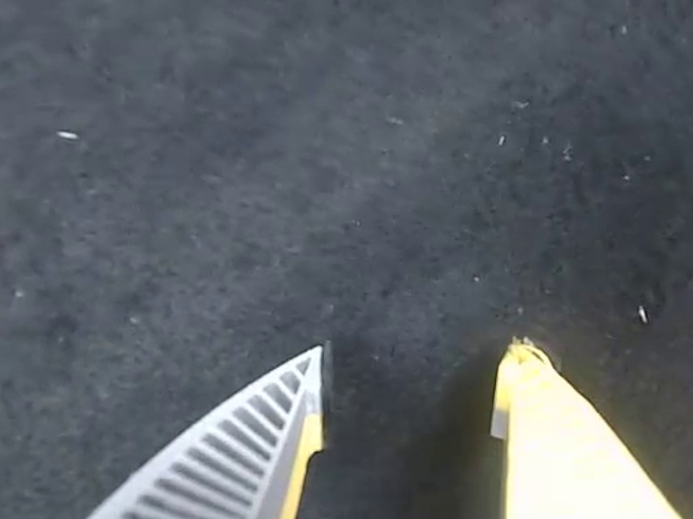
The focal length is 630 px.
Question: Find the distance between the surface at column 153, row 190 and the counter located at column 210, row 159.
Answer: 1.2 cm

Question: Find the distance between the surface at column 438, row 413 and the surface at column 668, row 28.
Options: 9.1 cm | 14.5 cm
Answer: 9.1 cm

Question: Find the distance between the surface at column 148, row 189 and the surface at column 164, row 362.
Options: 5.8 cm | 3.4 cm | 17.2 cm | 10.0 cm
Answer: 3.4 cm

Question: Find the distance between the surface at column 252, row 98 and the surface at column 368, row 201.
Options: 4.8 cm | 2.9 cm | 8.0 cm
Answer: 2.9 cm

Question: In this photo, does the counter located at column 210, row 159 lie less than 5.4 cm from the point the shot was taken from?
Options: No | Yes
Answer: No

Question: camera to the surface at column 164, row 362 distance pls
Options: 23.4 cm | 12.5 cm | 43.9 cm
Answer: 12.5 cm

